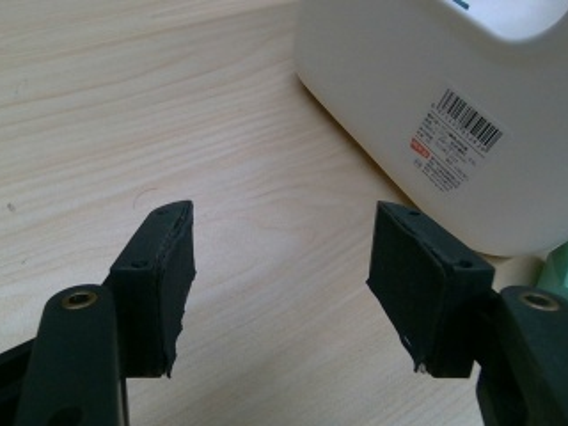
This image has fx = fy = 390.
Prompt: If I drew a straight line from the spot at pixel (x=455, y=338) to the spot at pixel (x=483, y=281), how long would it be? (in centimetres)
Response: It comes to 1.3 cm.

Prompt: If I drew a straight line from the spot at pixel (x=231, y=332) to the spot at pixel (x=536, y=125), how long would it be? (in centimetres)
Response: It comes to 12.1 cm.

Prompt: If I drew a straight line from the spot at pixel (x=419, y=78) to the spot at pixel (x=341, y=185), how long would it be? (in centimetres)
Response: It comes to 6.2 cm.

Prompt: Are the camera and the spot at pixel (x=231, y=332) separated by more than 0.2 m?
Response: Nope

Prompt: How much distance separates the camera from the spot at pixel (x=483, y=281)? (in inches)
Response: The spot at pixel (x=483, y=281) sits about 3.0 in away.

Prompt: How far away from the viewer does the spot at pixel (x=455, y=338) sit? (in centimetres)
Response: 7.9 cm, roughly.

